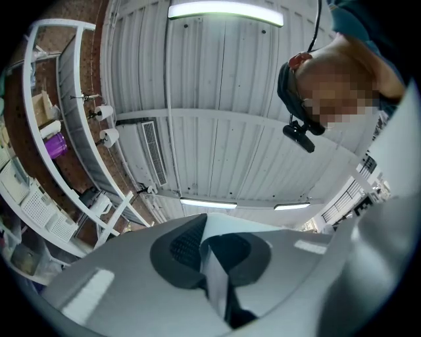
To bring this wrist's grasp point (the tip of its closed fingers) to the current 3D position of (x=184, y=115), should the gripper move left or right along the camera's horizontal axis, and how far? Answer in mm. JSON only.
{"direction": "left", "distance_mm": 328}

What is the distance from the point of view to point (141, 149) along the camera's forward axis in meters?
1.449

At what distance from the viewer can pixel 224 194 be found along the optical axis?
7.806ft

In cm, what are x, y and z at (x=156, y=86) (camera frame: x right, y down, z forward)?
(-78.4, -122.5, 113.3)

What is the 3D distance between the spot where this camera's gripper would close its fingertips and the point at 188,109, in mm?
1348

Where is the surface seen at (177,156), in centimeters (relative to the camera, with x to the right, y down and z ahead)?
(-60.3, -21.7, 185.2)

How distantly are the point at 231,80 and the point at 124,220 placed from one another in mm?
3180

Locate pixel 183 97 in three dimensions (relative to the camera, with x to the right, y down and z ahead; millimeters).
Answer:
(-368, -1012, 1240)

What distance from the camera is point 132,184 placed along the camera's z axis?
1960mm

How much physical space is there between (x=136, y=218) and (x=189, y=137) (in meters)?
1.787

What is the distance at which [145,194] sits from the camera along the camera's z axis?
6.915ft

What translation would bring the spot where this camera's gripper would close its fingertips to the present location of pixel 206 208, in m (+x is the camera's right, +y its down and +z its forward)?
(-0.082, 1.188, 2.777)

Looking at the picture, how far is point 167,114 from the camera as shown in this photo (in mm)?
1214

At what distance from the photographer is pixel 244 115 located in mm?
1145

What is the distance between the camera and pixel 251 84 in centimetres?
105.0

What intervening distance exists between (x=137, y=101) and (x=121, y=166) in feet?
4.093

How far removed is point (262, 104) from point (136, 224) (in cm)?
348.8

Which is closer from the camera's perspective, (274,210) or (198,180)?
(198,180)

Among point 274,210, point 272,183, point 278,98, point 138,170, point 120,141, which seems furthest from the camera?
point 274,210

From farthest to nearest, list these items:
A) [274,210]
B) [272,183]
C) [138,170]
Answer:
1. [274,210]
2. [272,183]
3. [138,170]

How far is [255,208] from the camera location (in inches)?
88.76

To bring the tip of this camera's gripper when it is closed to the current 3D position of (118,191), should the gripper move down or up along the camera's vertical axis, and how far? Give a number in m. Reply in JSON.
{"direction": "down", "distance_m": 0.245}

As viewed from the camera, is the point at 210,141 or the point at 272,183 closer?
the point at 210,141

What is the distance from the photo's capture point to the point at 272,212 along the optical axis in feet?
9.277

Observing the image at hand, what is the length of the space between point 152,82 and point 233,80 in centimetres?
118.3

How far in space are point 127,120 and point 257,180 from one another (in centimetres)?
276.9

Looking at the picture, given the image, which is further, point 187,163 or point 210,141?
point 187,163
